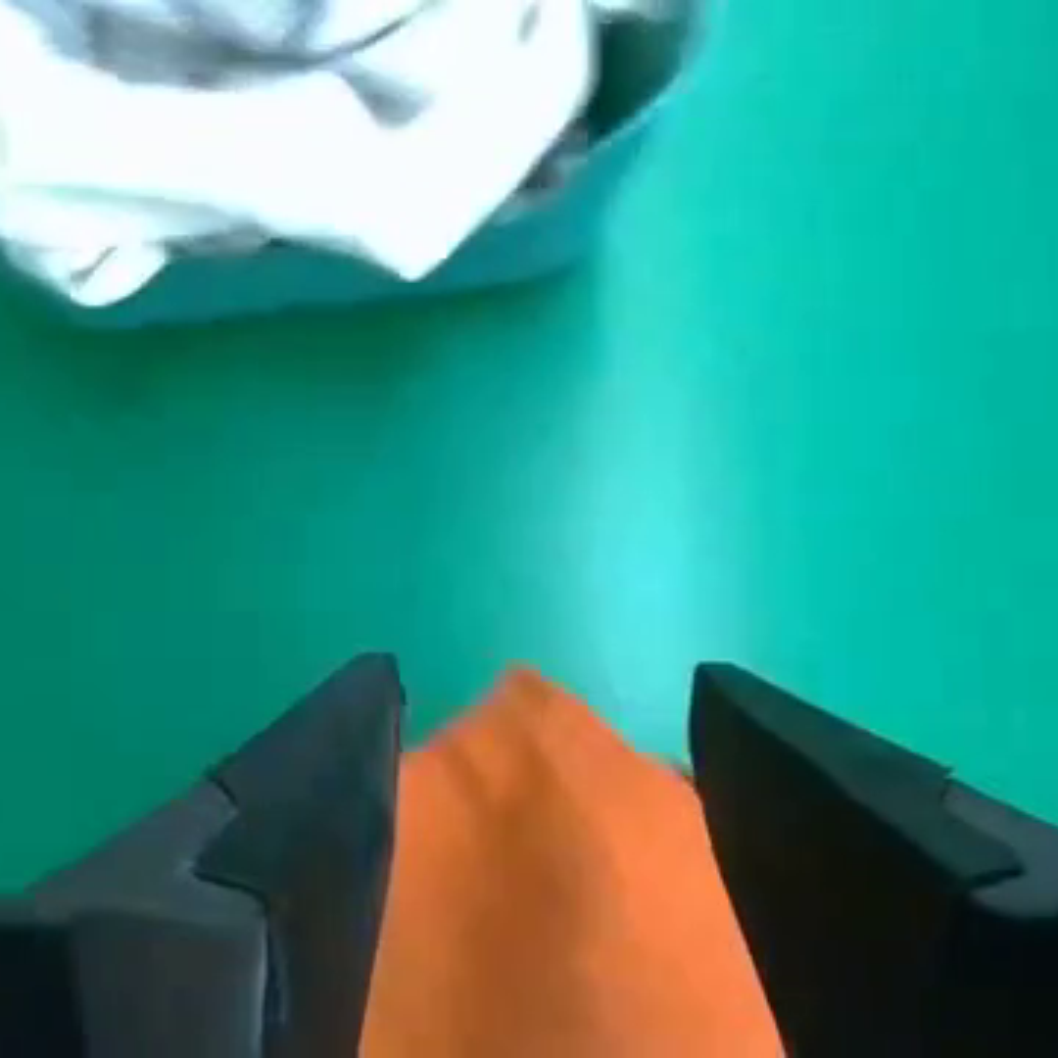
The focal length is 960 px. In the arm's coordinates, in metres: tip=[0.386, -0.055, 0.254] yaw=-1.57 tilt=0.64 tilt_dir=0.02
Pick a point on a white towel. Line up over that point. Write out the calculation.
White towel: at (136, 127)
Spot straight below the gripper: (501, 781)
Offset right in the image ≈ -0.112 m
Offset up in the image ≈ 0.188 m
Image right, in the arm's axes = (cos(yaw), sin(yaw)) = (cos(-1.57), sin(-1.57)) = (0.001, -1.000)
Image up, in the arm's axes = (-sin(yaw), cos(yaw)) = (1.000, 0.001)
Move = offset right · image right + offset up · image up = -0.112 · (0.001, -1.000) + 0.188 · (1.000, 0.001) = (0.188, 0.112) m
Goal = tip + move = (0.386, -0.055) + (0.188, 0.112) = (0.574, 0.057) m
Distance to move = √(0.188² + 0.112²) = 0.219 m
Already lined up (within 0.02 m)? 0.219 ≥ 0.02, so no
